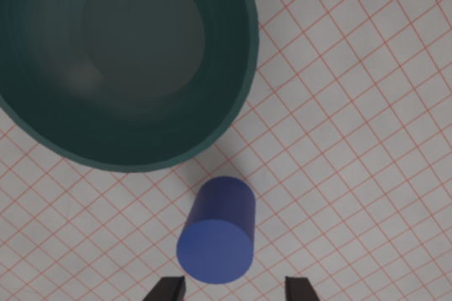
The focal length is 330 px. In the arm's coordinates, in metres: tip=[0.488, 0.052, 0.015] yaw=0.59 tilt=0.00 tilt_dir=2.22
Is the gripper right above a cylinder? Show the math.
Cylinder: at (218, 232)
Where the gripper would land: (237, 262)
Gap right in the picture ≈ -0.006 m
Gap up in the picture ≈ 0.014 m
Picture right, in the arm's axes = (cos(yaw), sin(yaw)) = (cos(0.59), sin(0.59)) = (0.831, 0.556)
Picture up, in the arm's axes = (-sin(yaw), cos(yaw)) = (-0.556, 0.831)
Move = gap right × picture right + gap up × picture up = -0.006 × (0.831, 0.556) + 0.014 × (-0.556, 0.831) = (-0.013, 0.008) m
Goal = tip + move = (0.488, 0.052) + (-0.013, 0.008) = (0.475, 0.060) m
Distance to move = √((-0.013)² + 0.008²) = 0.015 m
Lined up (within 0.02 m)? 0.015 < 0.02, so yes
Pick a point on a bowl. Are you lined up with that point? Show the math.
Bowl: at (125, 76)
Where the gripper would land: (237, 262)
Gap right in the picture ≈ -0.049 m
Gap up in the picture ≈ 0.067 m
Picture right, in the arm's axes = (cos(yaw), sin(yaw)) = (cos(0.59), sin(0.59)) = (0.831, 0.556)
Picture up, in the arm's axes = (-sin(yaw), cos(yaw)) = (-0.556, 0.831)
Move = gap right × picture right + gap up × picture up = -0.049 × (0.831, 0.556) + 0.067 × (-0.556, 0.831) = (-0.078, 0.028) m
Goal = tip + move = (0.488, 0.052) + (-0.078, 0.028) = (0.410, 0.080) m
Distance to move = √((-0.078)² + 0.028²) = 0.083 m
Lined up (within 0.02 m)? 0.083 ≥ 0.02, so no
